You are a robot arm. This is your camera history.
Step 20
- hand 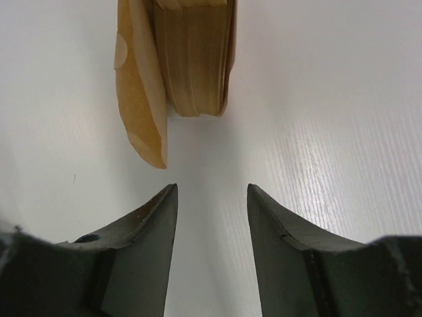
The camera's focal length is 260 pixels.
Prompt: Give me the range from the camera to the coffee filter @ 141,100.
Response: 160 mm.

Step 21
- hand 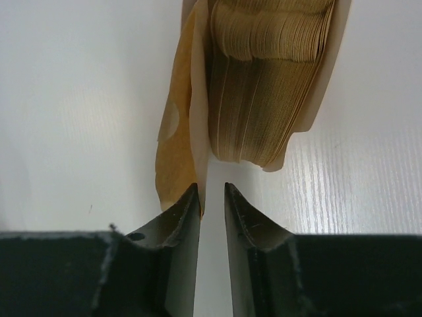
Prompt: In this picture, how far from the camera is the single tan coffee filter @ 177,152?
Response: 140 mm.

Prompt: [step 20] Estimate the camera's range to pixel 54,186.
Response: 295 mm.

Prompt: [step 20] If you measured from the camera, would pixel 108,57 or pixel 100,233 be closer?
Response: Pixel 100,233.

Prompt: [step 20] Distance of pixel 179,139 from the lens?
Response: 267 mm.

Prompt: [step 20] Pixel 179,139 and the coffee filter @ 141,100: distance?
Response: 109 mm.

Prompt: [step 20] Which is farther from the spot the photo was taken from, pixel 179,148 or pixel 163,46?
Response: Pixel 179,148.

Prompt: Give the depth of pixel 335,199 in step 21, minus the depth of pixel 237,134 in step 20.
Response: -50 mm.

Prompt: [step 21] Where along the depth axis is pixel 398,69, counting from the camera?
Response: 191 mm.

